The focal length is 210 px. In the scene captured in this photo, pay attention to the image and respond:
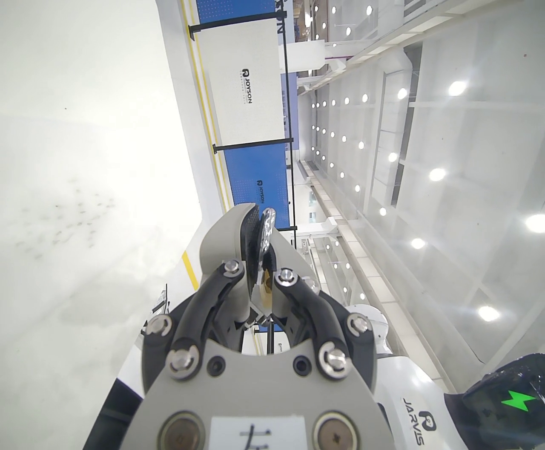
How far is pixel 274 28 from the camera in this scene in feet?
7.537

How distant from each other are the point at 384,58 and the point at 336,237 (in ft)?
25.501

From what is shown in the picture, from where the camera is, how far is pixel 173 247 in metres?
0.510

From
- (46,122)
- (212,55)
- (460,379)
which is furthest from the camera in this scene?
(460,379)

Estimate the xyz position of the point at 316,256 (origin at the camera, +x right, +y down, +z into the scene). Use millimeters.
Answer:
(2660, 1550, 10543)

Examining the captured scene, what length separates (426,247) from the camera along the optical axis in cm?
676.5

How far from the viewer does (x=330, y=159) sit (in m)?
11.467

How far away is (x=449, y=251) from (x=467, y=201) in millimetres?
1586

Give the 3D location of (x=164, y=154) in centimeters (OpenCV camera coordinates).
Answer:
(-23.6, -16.7, 46.8)

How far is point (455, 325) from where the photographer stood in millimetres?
5934

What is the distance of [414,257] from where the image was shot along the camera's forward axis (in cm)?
723.6

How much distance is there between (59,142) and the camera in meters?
0.225

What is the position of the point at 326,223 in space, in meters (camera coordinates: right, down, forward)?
(3.205, -0.123, 10.599)

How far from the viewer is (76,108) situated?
0.808 feet

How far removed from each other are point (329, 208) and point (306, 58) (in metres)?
6.792

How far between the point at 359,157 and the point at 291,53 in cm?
520.4

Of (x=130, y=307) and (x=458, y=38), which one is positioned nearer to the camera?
(x=130, y=307)

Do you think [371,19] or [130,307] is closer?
[130,307]

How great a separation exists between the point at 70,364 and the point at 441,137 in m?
8.781

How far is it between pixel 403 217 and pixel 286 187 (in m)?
6.397

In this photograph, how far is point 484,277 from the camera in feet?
16.821

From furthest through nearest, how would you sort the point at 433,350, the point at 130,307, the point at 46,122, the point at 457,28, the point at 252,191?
the point at 433,350 → the point at 457,28 → the point at 252,191 → the point at 130,307 → the point at 46,122

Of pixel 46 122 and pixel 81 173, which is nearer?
pixel 46 122
